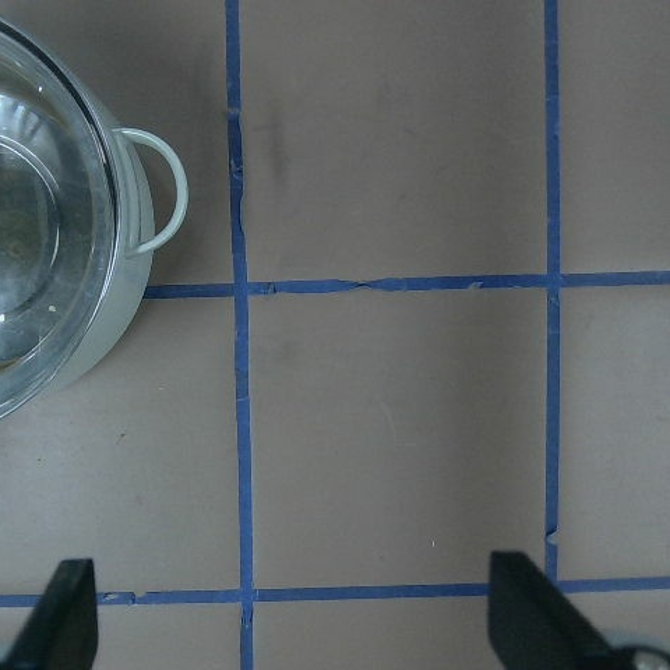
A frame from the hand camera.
Determine how far the end effector tips are from the lid seen at (x=16, y=278). A rough figure will do. roughly 34 cm
